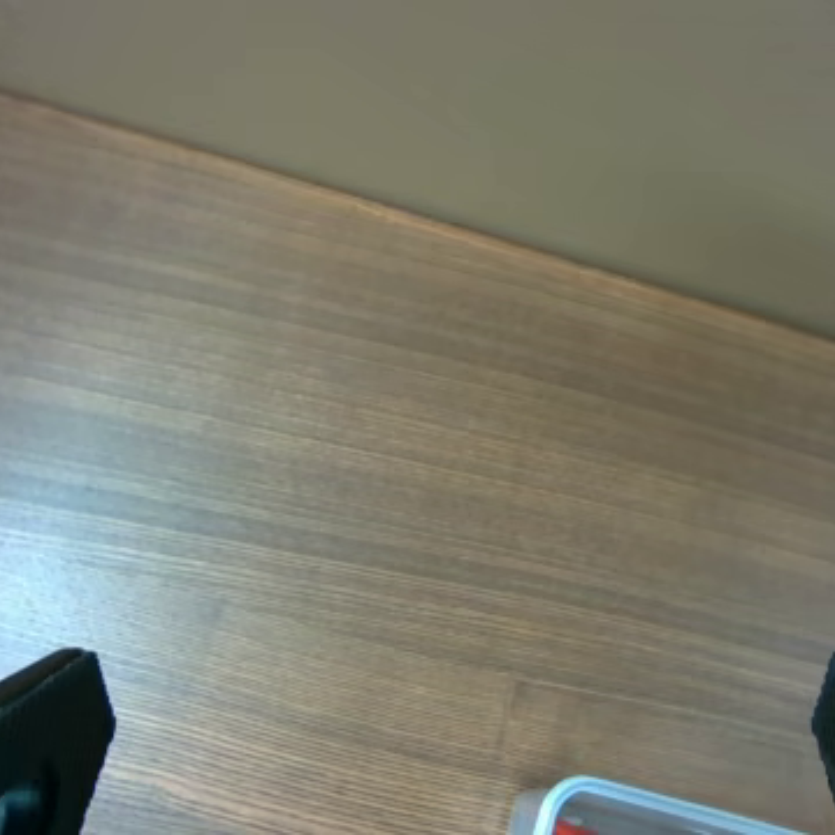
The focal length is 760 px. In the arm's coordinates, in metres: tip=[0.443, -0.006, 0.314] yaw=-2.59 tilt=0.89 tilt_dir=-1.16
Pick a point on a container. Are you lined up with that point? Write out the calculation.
Container: pixel (585, 796)
Where the gripper would land if it went straight down: (365, 737)
Error right in the picture ≈ 0.089 m
Error up in the picture ≈ -0.024 m
Picture right, in the arm's axes = (cos(yaw), sin(yaw)) = (cos(-2.59), sin(-2.59)) = (-0.852, -0.524)
Picture up, in the arm's axes = (-sin(yaw), cos(yaw)) = (0.524, -0.852)
Move = error right × picture right + error up × picture up = 0.089 × (-0.852, -0.524) + (-0.024) × (0.524, -0.852) = (-0.088, -0.026) m
New position = tip + move = (0.443, -0.006) + (-0.088, -0.026) = (0.355, -0.032) m
Length of the move = √((-0.088)² + (-0.026)²) = 0.092 m
Lined up (within 0.02 m)? 0.092 ≥ 0.02, so no
